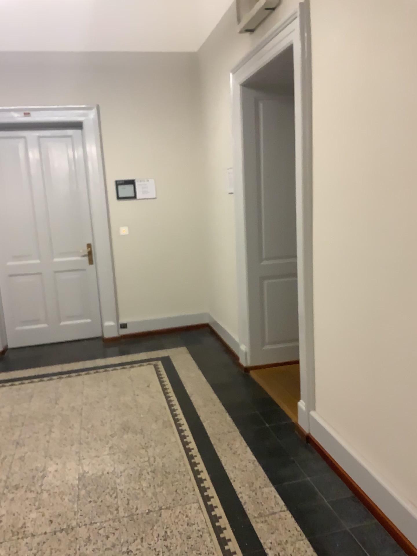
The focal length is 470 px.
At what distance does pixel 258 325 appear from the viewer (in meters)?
3.95

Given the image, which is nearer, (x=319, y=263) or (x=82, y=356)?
(x=319, y=263)

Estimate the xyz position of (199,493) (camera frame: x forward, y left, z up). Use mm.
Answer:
(2406, 40, -1141)

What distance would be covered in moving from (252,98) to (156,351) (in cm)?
254

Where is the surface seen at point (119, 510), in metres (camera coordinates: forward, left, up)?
(2.32, 0.44, -1.19)

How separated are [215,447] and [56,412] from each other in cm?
129

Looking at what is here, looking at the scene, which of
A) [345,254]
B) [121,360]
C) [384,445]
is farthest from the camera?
[121,360]

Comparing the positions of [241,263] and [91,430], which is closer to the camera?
[91,430]

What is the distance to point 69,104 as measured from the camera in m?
4.80

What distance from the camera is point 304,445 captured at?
2.80 metres

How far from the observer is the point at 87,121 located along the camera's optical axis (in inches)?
189

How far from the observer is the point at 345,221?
2287 mm

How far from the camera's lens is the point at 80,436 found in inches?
120

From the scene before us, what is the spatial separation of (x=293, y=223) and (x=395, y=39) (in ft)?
6.90

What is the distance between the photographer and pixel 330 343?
2557mm

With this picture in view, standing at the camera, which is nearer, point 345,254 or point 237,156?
point 345,254

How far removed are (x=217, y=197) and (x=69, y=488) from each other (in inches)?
113

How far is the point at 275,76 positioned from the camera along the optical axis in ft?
11.5

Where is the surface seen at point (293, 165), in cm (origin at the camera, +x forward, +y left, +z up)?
(374, -69, 86)

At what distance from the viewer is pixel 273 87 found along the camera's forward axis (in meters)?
3.63

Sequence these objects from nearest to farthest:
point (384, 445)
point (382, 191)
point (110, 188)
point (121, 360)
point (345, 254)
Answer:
point (382, 191) → point (384, 445) → point (345, 254) → point (121, 360) → point (110, 188)

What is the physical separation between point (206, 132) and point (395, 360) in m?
3.33

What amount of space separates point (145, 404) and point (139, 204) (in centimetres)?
229
